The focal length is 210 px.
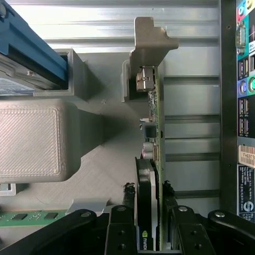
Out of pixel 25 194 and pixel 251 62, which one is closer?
pixel 251 62

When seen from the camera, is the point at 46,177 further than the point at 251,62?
No

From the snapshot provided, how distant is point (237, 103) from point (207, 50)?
6.3 cm

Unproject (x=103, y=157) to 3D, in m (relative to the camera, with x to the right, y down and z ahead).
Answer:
(-0.023, 0.030, 0.212)

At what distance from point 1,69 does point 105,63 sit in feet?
0.362

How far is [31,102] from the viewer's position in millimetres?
72

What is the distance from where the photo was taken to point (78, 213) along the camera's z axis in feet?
0.326

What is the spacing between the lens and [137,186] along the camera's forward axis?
139 millimetres

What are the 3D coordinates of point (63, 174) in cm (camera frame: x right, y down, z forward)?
(-2.2, 1.6, 7.2)

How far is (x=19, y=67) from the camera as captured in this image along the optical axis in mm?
113

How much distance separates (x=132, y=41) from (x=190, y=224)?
18.2 centimetres

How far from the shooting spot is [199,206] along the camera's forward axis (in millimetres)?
214

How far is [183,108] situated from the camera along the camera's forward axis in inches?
8.43

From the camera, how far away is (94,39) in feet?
0.707

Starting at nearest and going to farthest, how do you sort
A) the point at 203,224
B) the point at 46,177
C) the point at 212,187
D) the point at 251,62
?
the point at 46,177 → the point at 203,224 → the point at 251,62 → the point at 212,187

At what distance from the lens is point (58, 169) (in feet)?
0.233

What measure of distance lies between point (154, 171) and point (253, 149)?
3.73 inches

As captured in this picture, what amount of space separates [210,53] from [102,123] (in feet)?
0.432

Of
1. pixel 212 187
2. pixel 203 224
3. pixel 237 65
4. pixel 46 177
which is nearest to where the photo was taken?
pixel 46 177

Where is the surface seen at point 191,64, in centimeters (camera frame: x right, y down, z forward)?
(6.6, -6.5, 21.3)

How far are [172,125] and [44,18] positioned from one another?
17.0 centimetres

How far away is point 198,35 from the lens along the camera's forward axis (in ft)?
0.694

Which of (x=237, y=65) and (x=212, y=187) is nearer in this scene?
(x=237, y=65)
